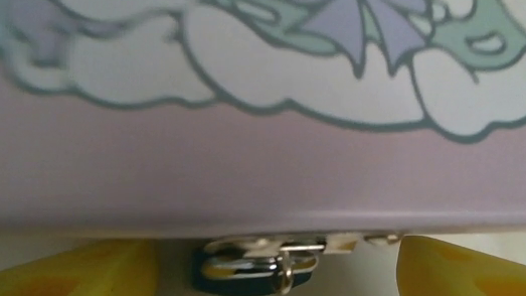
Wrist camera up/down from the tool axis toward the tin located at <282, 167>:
up
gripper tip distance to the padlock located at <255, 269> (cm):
1.1
